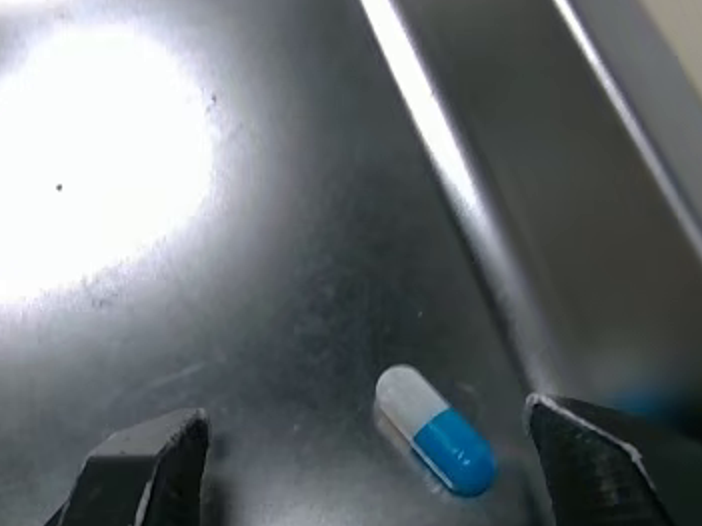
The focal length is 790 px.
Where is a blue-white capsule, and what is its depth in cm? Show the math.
Location: (443, 437)
Opposite edges: (384, 375), (487, 487)
Apparent size = √((487 - 384)² + (487 - 375)²) = 152 px
True size ≈ 2.1 cm
Depth = focal length · true size / apparent size = 790 · 2.1 / 152 = 10.9 cm
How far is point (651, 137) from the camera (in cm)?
9.9
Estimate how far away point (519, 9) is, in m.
0.12
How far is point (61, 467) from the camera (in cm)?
10.9
